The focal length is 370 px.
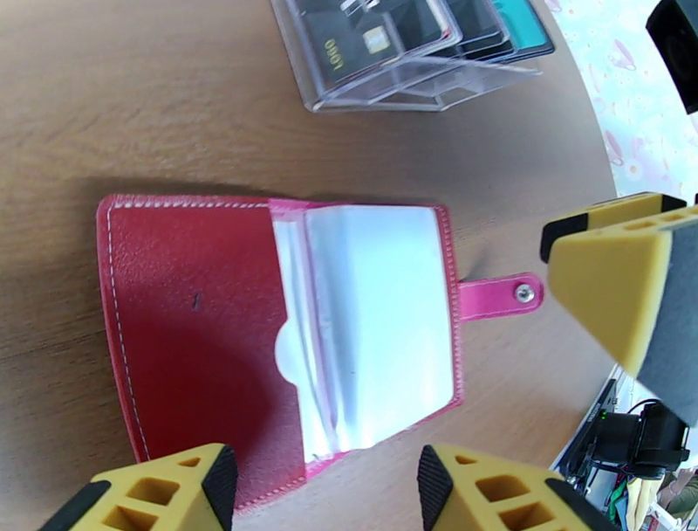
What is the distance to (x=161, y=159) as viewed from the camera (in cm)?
11.0

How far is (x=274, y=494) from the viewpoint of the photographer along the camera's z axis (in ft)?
0.372

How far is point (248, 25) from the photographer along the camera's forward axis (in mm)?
127

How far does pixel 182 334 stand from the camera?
0.101 metres

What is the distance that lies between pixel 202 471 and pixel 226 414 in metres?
0.033

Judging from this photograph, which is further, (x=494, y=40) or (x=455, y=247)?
(x=455, y=247)

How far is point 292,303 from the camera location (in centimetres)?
12.4

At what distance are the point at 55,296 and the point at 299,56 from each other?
0.440ft

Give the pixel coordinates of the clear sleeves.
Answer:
(375, 323)

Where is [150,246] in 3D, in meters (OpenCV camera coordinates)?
(-0.053, -0.008, 0.097)

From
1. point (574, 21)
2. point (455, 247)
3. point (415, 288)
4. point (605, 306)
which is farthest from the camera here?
point (574, 21)

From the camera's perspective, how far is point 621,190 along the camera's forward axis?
45.6 centimetres

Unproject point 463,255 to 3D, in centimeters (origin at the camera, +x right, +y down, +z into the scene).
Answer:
(6.8, -1.0, 18.6)

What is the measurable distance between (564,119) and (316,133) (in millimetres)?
320

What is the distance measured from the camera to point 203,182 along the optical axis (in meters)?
0.118

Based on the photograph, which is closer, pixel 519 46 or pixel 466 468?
pixel 466 468

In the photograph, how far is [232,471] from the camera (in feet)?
0.291

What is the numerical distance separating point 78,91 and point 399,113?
5.75 inches
